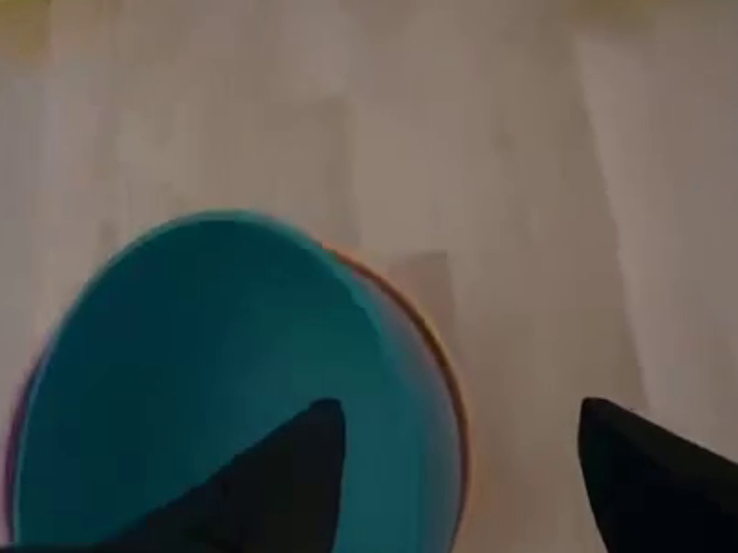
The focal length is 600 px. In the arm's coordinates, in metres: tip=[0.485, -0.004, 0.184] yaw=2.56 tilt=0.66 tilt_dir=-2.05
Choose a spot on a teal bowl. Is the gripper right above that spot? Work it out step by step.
Teal bowl: pixel (229, 325)
Where the gripper would land: (469, 475)
Gap right in the picture ≈ -0.086 m
Gap up in the picture ≈ 0.049 m
Picture right, in the arm's axes = (cos(yaw), sin(yaw)) = (cos(2.56), sin(2.56)) = (-0.836, 0.549)
Picture up, in the arm's axes = (-sin(yaw), cos(yaw)) = (-0.549, -0.836)
Move = gap right × picture right + gap up × picture up = -0.086 × (-0.836, 0.549) + 0.049 × (-0.549, -0.836) = (0.045, -0.088) m
New position = tip + move = (0.485, -0.004) + (0.045, -0.088) = (0.530, -0.092) m
Length of the move = √(0.045² + (-0.088)²) = 0.099 m
Lined up (within 0.02 m)? 0.099 ≥ 0.02, so no
